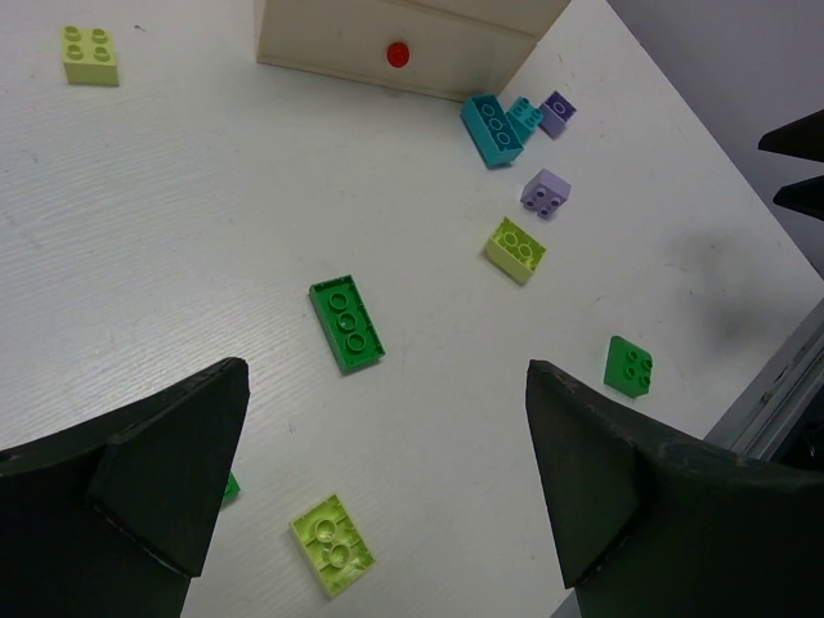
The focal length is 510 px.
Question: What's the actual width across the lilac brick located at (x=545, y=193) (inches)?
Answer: 1.5 inches.

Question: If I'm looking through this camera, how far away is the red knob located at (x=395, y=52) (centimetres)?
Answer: 42.1 centimetres.

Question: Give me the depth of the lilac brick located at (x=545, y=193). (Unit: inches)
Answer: 17.8 inches.

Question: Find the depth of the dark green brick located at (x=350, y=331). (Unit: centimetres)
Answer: 35.4 centimetres.

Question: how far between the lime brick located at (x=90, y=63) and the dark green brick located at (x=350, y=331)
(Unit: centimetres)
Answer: 25.6 centimetres.

